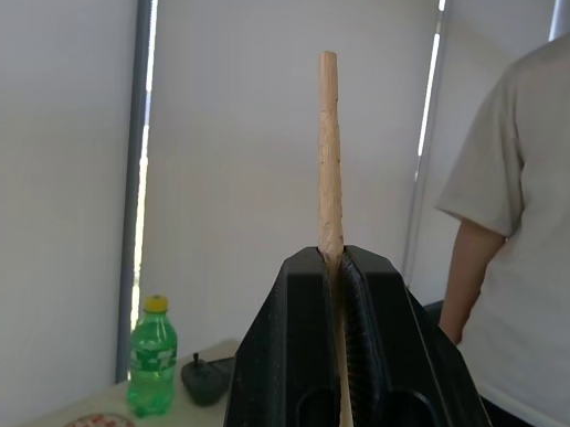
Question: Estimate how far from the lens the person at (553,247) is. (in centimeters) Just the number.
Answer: 69.0

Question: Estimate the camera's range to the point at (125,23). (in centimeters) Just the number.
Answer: 75.6

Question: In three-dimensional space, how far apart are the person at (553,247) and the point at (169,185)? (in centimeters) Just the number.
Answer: 69.6

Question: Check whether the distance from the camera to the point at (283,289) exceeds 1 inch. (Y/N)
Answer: Y

